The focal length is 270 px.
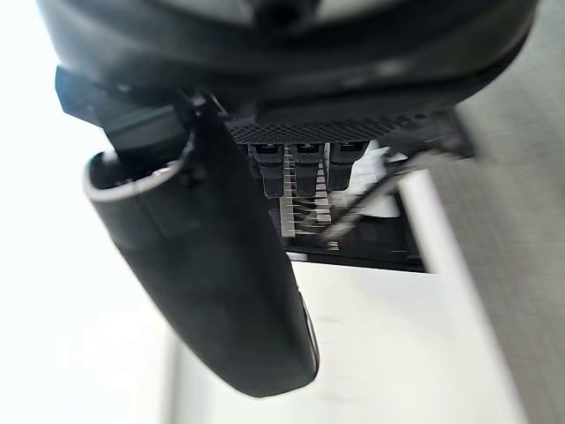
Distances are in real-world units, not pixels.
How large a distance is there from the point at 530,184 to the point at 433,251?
0.862 ft

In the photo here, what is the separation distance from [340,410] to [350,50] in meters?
0.531

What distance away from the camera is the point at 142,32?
0.129 ft

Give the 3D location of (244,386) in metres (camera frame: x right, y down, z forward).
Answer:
(-0.011, 0.046, 0.073)

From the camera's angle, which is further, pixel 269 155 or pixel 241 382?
pixel 269 155

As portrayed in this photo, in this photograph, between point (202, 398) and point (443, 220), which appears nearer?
point (202, 398)

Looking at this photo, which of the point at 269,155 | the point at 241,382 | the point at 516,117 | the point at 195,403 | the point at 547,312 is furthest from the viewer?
the point at 516,117

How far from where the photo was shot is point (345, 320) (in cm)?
52.7

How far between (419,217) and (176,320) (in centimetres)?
83.6

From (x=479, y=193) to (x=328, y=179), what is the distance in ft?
2.393

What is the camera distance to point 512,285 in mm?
616

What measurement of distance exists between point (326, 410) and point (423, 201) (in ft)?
2.104

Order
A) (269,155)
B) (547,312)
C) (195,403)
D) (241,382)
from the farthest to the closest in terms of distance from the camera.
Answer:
(547,312) > (195,403) > (269,155) > (241,382)

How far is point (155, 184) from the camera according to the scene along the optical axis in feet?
0.132

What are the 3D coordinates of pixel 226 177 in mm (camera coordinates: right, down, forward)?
(-10, -6, 46)

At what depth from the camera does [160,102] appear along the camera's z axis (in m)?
0.046

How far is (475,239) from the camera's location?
0.708 metres

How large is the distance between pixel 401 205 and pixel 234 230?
80.4 cm

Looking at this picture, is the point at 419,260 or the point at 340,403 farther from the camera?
the point at 419,260

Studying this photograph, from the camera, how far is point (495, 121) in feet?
2.428

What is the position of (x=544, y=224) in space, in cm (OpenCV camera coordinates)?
(56.0, 1.9, 57.6)

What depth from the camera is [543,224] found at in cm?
57.8

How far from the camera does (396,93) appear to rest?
51 mm
